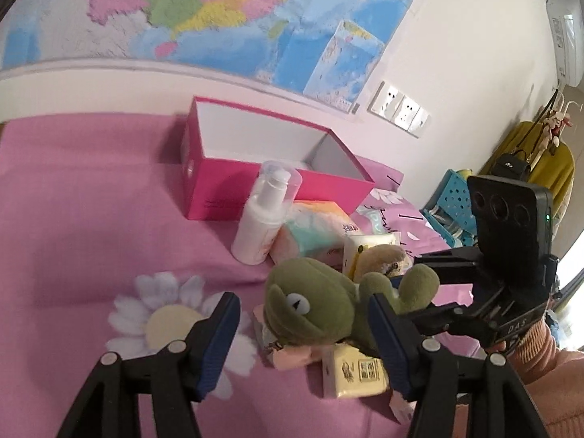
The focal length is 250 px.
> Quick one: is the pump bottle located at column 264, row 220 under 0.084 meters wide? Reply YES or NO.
YES
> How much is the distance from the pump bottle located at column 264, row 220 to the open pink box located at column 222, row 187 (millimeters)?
71 millimeters
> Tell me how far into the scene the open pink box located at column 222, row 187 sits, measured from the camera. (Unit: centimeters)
26.3 centimeters
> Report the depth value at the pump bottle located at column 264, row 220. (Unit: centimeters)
23.6 centimeters
